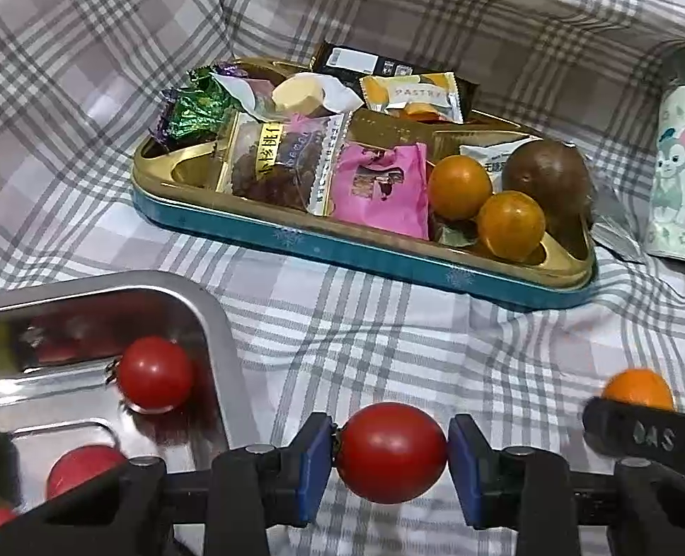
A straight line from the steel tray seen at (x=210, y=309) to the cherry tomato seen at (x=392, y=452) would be 12.2 cm long.
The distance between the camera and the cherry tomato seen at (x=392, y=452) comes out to 13.3 cm.
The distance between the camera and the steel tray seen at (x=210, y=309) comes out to 22.7 cm.
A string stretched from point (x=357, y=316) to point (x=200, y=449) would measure 11.2 cm.
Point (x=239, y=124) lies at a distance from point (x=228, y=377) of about 17.0 cm.
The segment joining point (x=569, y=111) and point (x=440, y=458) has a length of 39.7 cm.
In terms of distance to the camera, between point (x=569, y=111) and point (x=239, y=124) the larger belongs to point (x=569, y=111).
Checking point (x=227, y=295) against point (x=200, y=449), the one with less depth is point (x=200, y=449).
